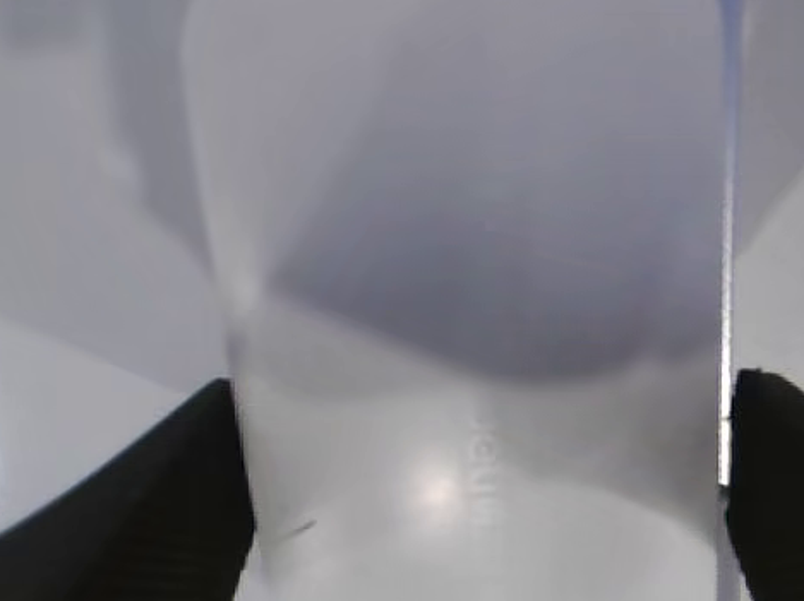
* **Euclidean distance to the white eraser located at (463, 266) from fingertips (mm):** 30
